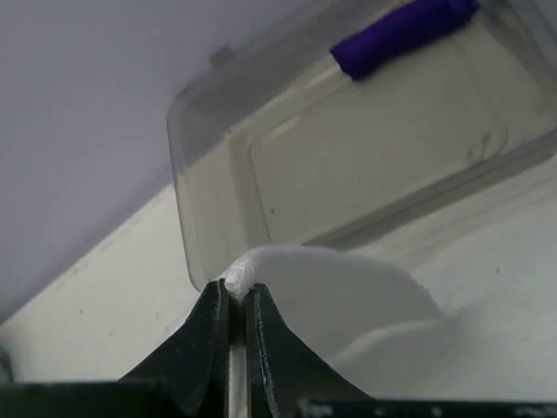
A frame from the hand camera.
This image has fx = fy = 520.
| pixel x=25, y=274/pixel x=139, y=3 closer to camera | Pixel x=139, y=3 |
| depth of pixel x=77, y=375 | 75.6cm |
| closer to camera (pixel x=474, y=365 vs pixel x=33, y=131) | Pixel x=474, y=365 |
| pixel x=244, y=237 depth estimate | 68.1cm |
